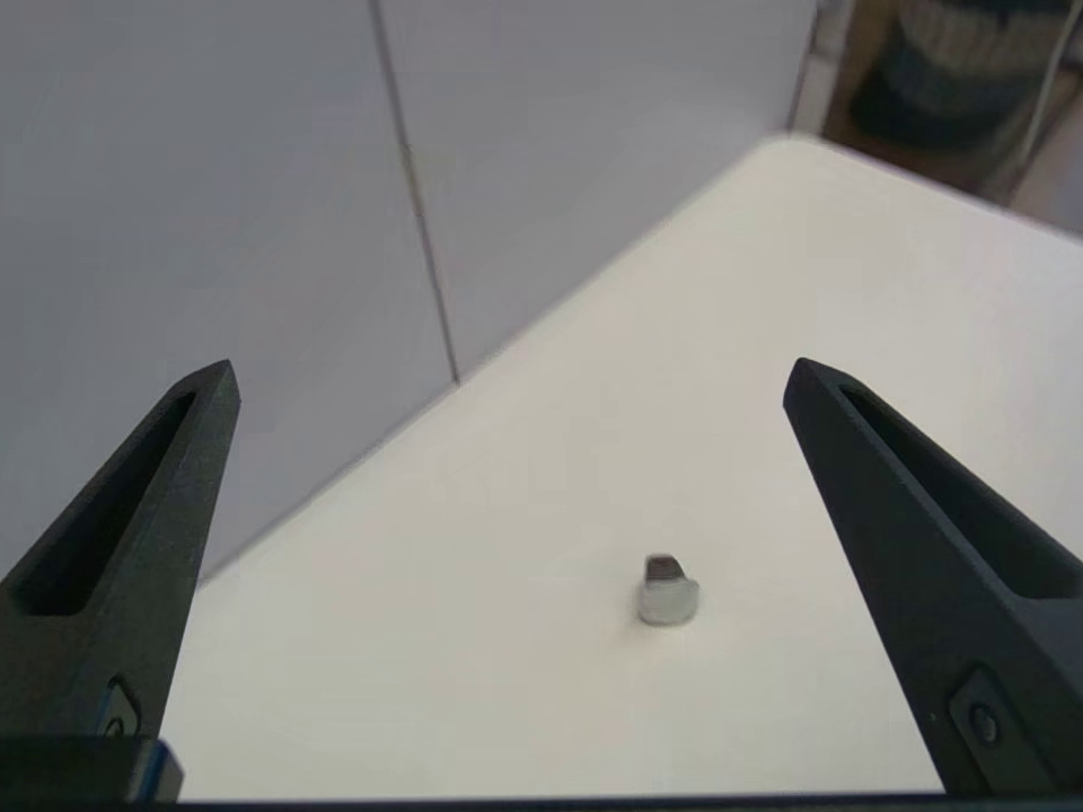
1. Could a parallel gripper set to 3 in close around the coffee capsule?
Yes
